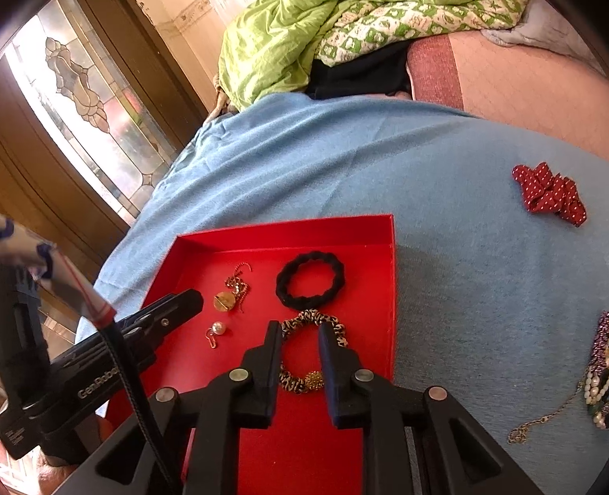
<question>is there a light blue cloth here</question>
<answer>yes</answer>
